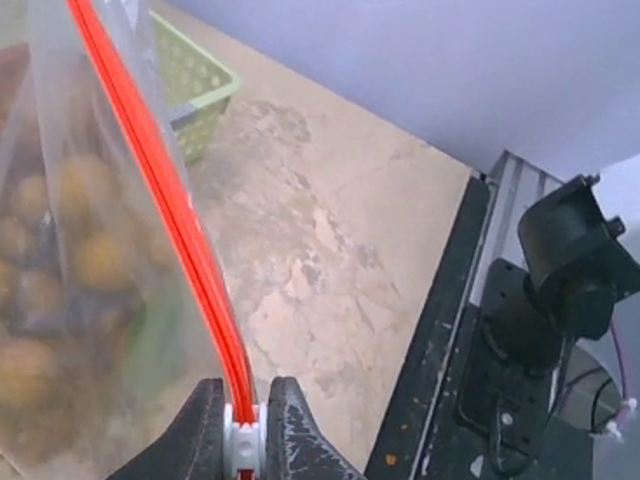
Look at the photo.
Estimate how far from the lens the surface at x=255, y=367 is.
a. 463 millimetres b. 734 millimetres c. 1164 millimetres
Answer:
a.
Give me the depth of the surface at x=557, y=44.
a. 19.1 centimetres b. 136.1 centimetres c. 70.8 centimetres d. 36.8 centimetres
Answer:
c.
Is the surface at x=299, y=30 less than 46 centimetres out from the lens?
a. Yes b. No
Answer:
b.
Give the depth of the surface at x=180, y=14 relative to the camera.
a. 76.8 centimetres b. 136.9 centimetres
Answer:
a.
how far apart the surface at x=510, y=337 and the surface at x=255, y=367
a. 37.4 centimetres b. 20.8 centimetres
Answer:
b.
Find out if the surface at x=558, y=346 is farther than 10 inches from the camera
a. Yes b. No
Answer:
a.
